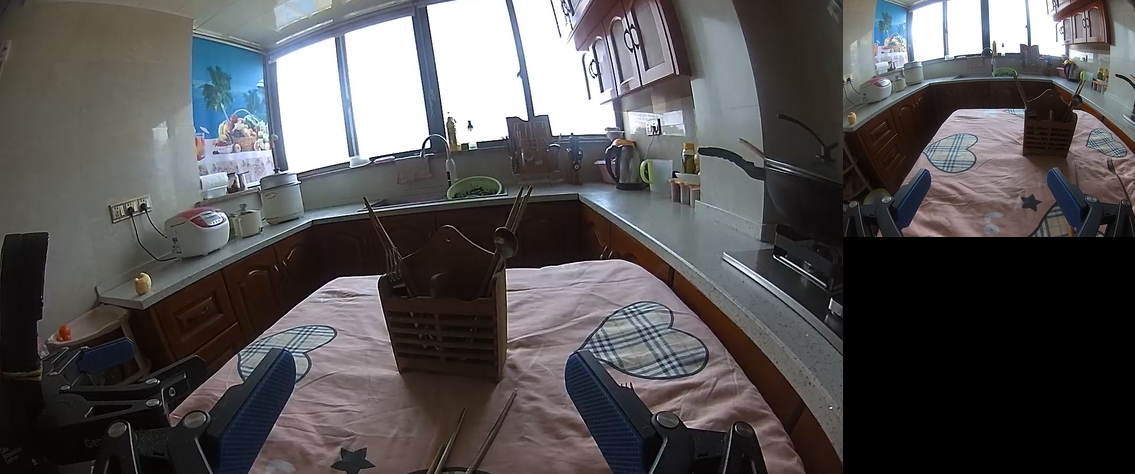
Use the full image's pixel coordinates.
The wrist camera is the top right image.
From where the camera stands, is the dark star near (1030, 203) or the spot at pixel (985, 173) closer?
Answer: Looks like the dark star near (1030, 203).
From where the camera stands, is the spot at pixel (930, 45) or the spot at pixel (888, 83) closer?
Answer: Looks like the spot at pixel (888, 83).
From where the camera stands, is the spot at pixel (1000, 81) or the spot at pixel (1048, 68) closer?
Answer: Looks like the spot at pixel (1000, 81).
